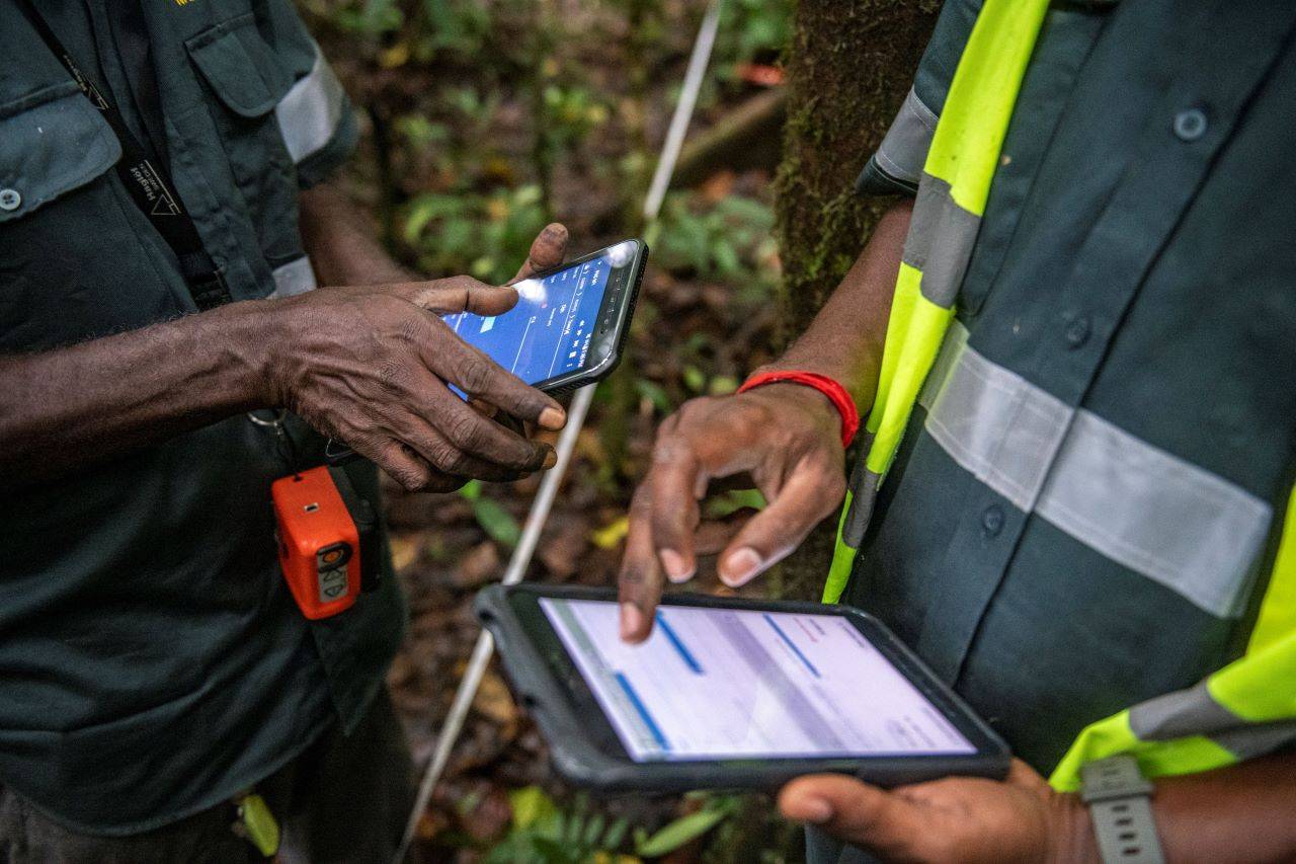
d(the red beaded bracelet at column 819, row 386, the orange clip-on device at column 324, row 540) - 12.3 in
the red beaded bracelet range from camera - 24.1 in
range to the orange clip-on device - 27.8 in
